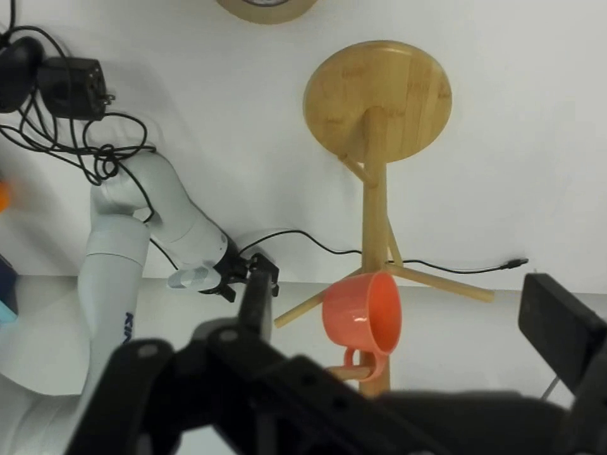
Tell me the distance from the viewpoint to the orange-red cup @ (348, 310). 12.6 inches.
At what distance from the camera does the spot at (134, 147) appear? 23.9 inches.
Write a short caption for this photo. Robot workspace with a mug on a wooden stand
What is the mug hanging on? A wooden mug tree
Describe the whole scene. A camera looks down past a dark gripper at a wooden stand with a round base and several pegs, one of which holds an orange-red mug. To the left is a pale robot arm with black cables tangled around it. The surface behind them is white, and part of a tan ring shows at the top edge.
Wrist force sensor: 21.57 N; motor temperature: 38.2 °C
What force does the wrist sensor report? 21.57 N
